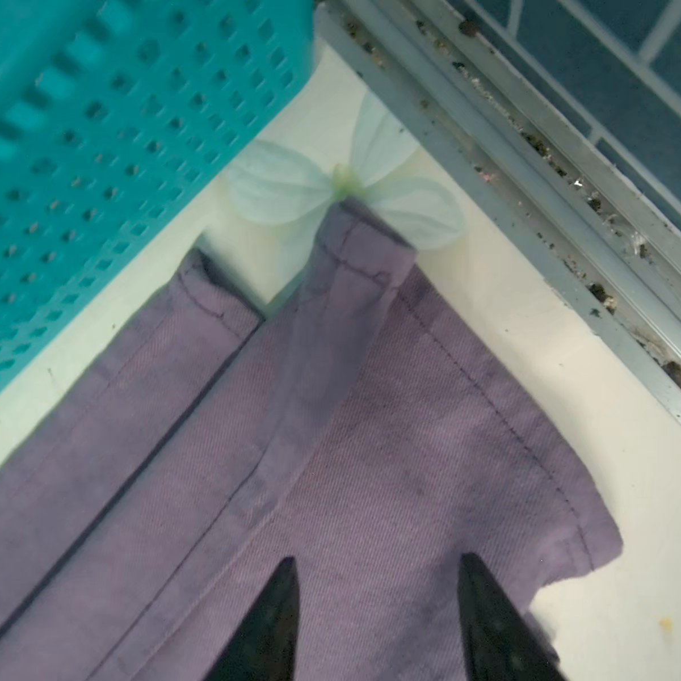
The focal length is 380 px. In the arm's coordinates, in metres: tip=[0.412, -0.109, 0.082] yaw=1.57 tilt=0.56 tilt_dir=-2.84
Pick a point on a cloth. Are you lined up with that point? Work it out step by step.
Cloth: pixel (367, 452)
Spot straight below the gripper: (401, 491)
Gap right in the image ≈ -0.014 m
Gap up in the image ≈ 0.015 m
Image right, in the arm's axes = (cos(yaw), sin(yaw)) = (cos(1.57), sin(1.57)) = (0.001, 1.000)
Image up, in the arm's axes = (-sin(yaw), cos(yaw)) = (-1.000, 0.001)
Move = gap right × image right + gap up × image up = -0.014 × (0.001, 1.000) + 0.015 × (-1.000, 0.001) = (-0.015, -0.014) m
Target = tip + move = (0.412, -0.109) + (-0.015, -0.014) = (0.397, -0.123) m
Length of the move = √((-0.015)² + (-0.014)²) = 0.021 m
Lined up (within 0.02 m)? 0.021 ≥ 0.02, so no
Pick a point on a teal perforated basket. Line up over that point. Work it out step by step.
Teal perforated basket: pixel (26, 129)
Spot straight below the gripper: (401, 491)
Gap right in the image ≈ -0.081 m
Gap up in the image ≈ 0.101 m
Image right, in the arm's axes = (cos(yaw), sin(yaw)) = (cos(1.57), sin(1.57)) = (0.001, 1.000)
Image up, in the arm's axes = (-sin(yaw), cos(yaw)) = (-1.000, 0.001)
Move = gap right × image right + gap up × image up = -0.081 × (0.001, 1.000) + 0.101 × (-1.000, 0.001) = (-0.101, -0.081) m
Target = tip + move = (0.412, -0.109) + (-0.101, -0.081) = (0.311, -0.190) m
Length of the move = √((-0.101)² + (-0.081)²) = 0.129 m
Lined up to begin with (within 0.02 m)? 0.129 ≥ 0.02, so no
